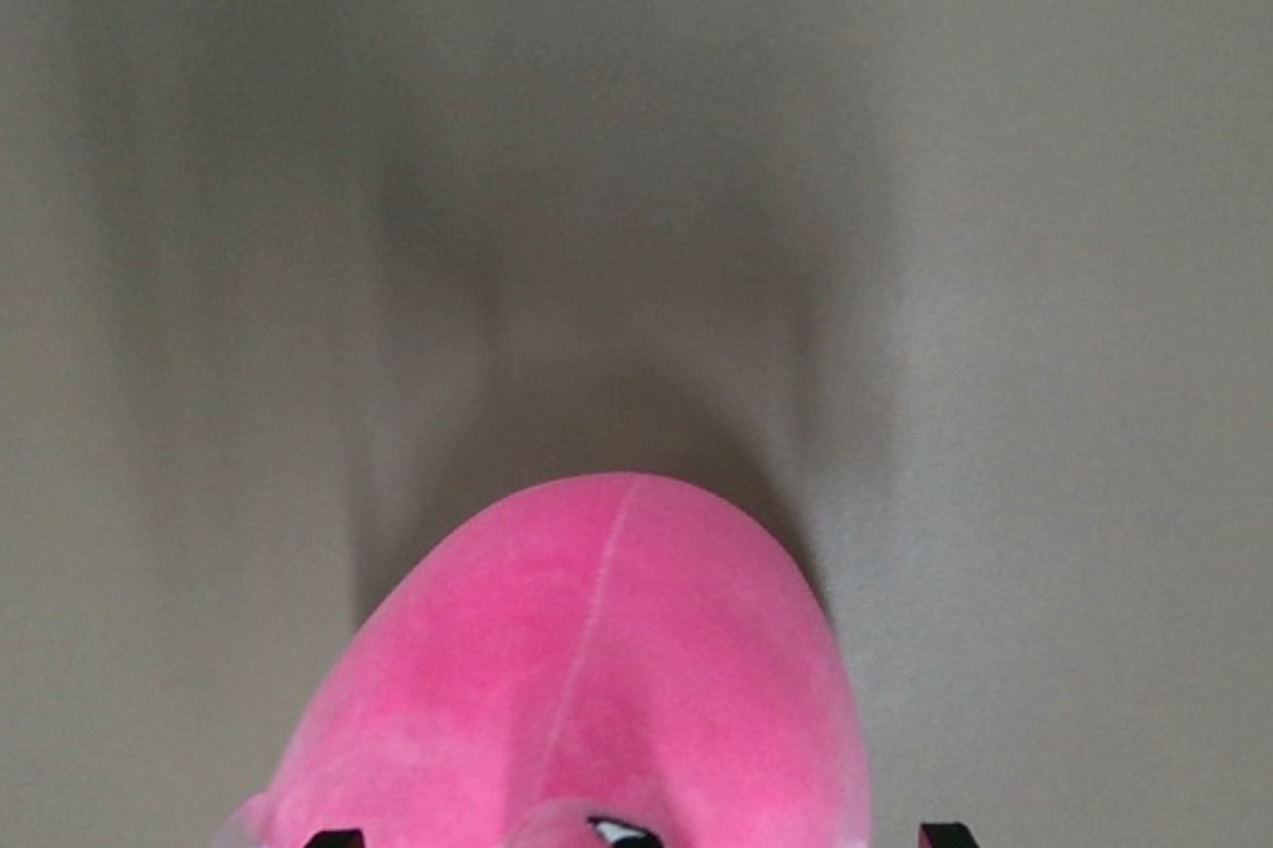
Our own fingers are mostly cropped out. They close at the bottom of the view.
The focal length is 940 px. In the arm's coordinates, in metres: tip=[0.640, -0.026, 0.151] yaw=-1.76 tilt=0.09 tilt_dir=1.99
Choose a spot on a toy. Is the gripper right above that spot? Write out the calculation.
Toy: pixel (607, 692)
Where the gripper would land: (658, 783)
Gap right in the picture ≈ -0.012 m
Gap up in the picture ≈ 0.014 m
Picture right, in the arm's axes = (cos(yaw), sin(yaw)) = (cos(-1.76), sin(-1.76)) = (-0.188, -0.982)
Picture up, in the arm's axes = (-sin(yaw), cos(yaw)) = (0.982, -0.188)
Move = gap right * picture right + gap up * picture up = -0.012 * (-0.188, -0.982) + 0.014 * (0.982, -0.188) = (0.016, 0.009) m
Target = tip + move = (0.640, -0.026) + (0.016, 0.009) = (0.656, -0.017) m
Length of the move = sqrt(0.016^2 + 0.009^2) = 0.018 m
Lined up (within 0.02 m)? 0.018 < 0.02, so yes
